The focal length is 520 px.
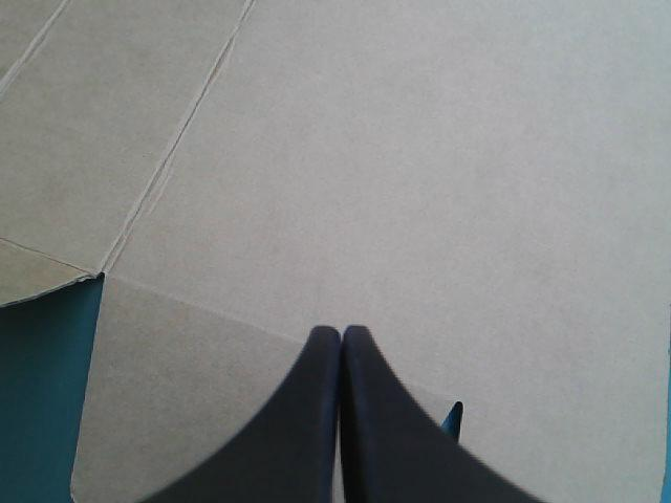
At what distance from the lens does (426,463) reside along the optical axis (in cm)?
6.8

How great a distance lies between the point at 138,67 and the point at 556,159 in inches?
9.77

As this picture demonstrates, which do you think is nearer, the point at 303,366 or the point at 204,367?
the point at 303,366

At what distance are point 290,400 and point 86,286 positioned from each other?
199 mm

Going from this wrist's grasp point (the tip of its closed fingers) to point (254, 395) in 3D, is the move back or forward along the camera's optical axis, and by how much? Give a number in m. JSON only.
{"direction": "forward", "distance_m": 0.119}

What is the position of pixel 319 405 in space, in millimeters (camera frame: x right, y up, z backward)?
(-2, -29, -84)

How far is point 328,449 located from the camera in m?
0.072

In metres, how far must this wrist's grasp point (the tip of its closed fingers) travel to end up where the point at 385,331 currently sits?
0.141

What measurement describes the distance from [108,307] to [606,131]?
0.980ft

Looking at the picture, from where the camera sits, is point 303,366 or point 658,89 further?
point 658,89

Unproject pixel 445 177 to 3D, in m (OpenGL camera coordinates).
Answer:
(0.063, 0.028, -0.295)

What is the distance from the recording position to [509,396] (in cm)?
25.5

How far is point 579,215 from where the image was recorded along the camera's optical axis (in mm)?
296

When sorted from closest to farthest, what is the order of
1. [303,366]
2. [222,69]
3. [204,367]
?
[303,366], [204,367], [222,69]

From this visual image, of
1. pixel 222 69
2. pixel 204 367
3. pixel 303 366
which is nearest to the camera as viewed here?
pixel 303 366

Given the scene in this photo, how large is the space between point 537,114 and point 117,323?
0.862 feet

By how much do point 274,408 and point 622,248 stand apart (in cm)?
27.0

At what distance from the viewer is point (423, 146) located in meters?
0.301

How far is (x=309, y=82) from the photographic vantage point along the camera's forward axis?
0.308 meters

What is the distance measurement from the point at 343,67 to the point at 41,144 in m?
0.173

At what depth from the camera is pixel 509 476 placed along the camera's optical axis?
24.2 cm

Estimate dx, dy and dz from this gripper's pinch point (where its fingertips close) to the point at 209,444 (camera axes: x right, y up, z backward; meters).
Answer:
(-0.057, -0.065, -0.110)

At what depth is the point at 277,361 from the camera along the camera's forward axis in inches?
9.78

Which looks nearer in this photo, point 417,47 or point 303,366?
point 303,366

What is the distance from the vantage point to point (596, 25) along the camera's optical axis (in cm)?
34.9

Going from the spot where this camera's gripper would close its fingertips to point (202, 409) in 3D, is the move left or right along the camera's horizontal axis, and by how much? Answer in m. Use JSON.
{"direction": "left", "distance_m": 0.061}

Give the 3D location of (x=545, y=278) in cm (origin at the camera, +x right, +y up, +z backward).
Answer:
(11.4, -2.8, -28.0)
